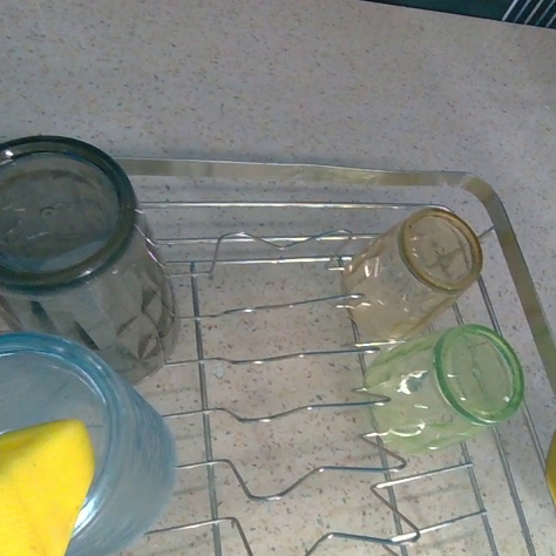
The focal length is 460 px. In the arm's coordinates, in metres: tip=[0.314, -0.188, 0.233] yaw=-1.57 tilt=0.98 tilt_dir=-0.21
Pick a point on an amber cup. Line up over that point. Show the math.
Amber cup: at (422, 270)
Going straight down, the gripper lands at: (211, 490)
Gap right in the picture ≈ 0.097 m
Gap up in the picture ≈ 0.114 m
Picture right, in the arm's axes = (cos(yaw), sin(yaw)) = (cos(-1.57), sin(-1.57)) = (0.001, -1.000)
Picture up, in the arm's axes = (-sin(yaw), cos(yaw)) = (1.000, 0.001)
Move = gap right · picture right + gap up · picture up = 0.097 · (0.001, -1.000) + 0.114 · (1.000, 0.001) = (0.114, -0.097) m
New position = tip + move = (0.314, -0.188) + (0.114, -0.097) = (0.428, -0.285) m
Length of the move = √(0.114² + (-0.097)²) = 0.150 m
Lined up before the move (within 0.02 m)? 0.150 ≥ 0.02, so no
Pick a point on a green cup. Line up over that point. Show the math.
Green cup: at (458, 381)
Going straight down, the gripper lands at: (211, 490)
Gap right in the picture ≈ 0.113 m
Gap up in the picture ≈ 0.051 m
Picture right, in the arm's axes = (cos(yaw), sin(yaw)) = (cos(-1.57), sin(-1.57)) = (0.001, -1.000)
Picture up, in the arm's axes = (-sin(yaw), cos(yaw)) = (1.000, 0.001)
Move = gap right · picture right + gap up · picture up = 0.113 · (0.001, -1.000) + 0.051 · (1.000, 0.001) = (0.051, -0.113) m
New position = tip + move = (0.314, -0.188) + (0.051, -0.113) = (0.365, -0.301) m
Length of the move = √(0.051² + (-0.113)²) = 0.124 m
Lined up before the move (within 0.02 m)? 0.124 ≥ 0.02, so no
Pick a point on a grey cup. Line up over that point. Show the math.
Grey cup: at (47, 235)
Going straight down, the gripper lands at: (211, 490)
Gap right in the picture ≈ -0.079 m
Gap up in the picture ≈ 0.071 m
Picture right, in the arm's axes = (cos(yaw), sin(yaw)) = (cos(-1.57), sin(-1.57)) = (0.001, -1.000)
Picture up, in the arm's axes = (-sin(yaw), cos(yaw)) = (1.000, 0.001)
Move = gap right · picture right + gap up · picture up = -0.079 · (0.001, -1.000) + 0.071 · (1.000, 0.001) = (0.071, 0.079) m
New position = tip + move = (0.314, -0.188) + (0.071, 0.079) = (0.385, -0.109) m
Length of the move = √(0.071² + 0.079²) = 0.106 m
Lined up before the move (within 0.02 m)? 0.106 ≥ 0.02, so no
